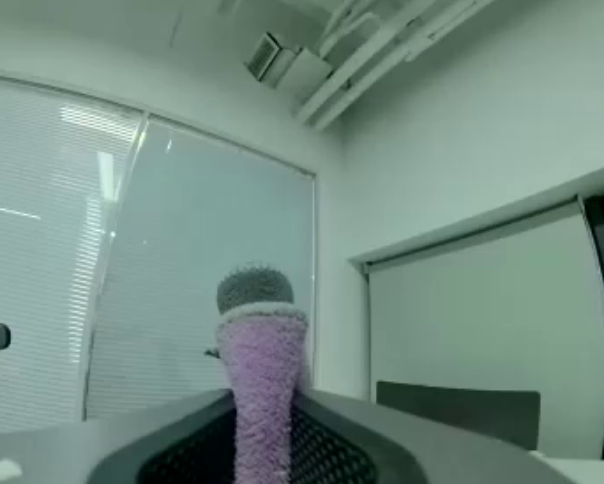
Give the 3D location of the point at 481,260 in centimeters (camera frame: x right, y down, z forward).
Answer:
(102.1, 9.3, 139.1)

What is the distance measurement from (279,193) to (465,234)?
1215mm

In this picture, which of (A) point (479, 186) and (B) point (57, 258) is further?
(A) point (479, 186)

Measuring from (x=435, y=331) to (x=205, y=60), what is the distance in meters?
2.526

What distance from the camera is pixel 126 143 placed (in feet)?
4.224

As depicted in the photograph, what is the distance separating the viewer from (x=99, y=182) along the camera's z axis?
1148 mm

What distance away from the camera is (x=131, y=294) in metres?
1.108

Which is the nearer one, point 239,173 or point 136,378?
point 136,378

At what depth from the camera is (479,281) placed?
1373 millimetres

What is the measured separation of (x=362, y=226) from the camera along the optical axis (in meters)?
2.016

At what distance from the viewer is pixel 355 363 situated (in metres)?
1.725

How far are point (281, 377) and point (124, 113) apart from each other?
1.827 meters

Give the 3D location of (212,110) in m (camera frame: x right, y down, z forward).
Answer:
(-0.599, -0.925, 1.691)

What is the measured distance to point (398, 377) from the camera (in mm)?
1596

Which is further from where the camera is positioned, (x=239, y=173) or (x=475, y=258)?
(x=239, y=173)

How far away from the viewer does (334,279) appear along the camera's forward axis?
1845 mm

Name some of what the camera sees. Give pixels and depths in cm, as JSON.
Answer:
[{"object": "cloth", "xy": [253, 451], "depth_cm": 7.5}]

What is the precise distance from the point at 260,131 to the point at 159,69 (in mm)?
858
